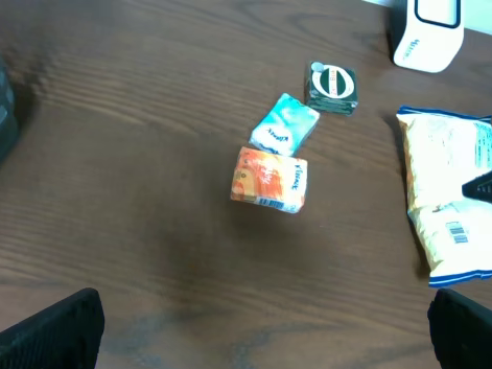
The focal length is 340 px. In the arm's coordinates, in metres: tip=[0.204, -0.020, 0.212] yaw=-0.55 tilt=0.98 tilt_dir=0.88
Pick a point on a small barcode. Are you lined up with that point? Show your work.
Small barcode: pixel (454, 228)
Where the gripper would land if lowered vertically: (208, 353)
Offset right in the image: about 0.243 m
Offset up in the image: about 0.121 m
Image right, in the arm's axes = (cos(yaw), sin(yaw)) = (cos(-0.55), sin(-0.55)) = (0.853, -0.523)
Image up, in the arm's axes = (-sin(yaw), cos(yaw)) = (0.523, 0.853)
Move = offset right * image right + offset up * image up = 0.243 * (0.853, -0.523) + 0.121 * (0.523, 0.853) = (0.271, -0.024) m
Target = tip + move = (0.204, -0.020) + (0.271, -0.024) = (0.475, -0.044) m
Distance to move = sqrt(0.271^2 + (-0.024)^2) = 0.272 m
Lined up (within 0.02 m)? 0.272 >= 0.02, so no
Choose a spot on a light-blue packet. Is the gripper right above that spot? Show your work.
Light-blue packet: pixel (285, 127)
Where the gripper would land if lowered vertically: (208, 353)
Offset right in the image: about 0.062 m
Offset up in the image: about 0.227 m
Image right, in the arm's axes = (cos(yaw), sin(yaw)) = (cos(-0.55), sin(-0.55)) = (0.853, -0.523)
Image up, in the arm's axes = (-sin(yaw), cos(yaw)) = (0.523, 0.853)
Move = offset right * image right + offset up * image up = 0.062 * (0.853, -0.523) + 0.227 * (0.523, 0.853) = (0.172, 0.161) m
Target = tip + move = (0.204, -0.020) + (0.172, 0.161) = (0.376, 0.141) m
Distance to move = sqrt(0.172^2 + 0.161^2) = 0.236 m
Lined up (within 0.02 m)? 0.236 >= 0.02, so no
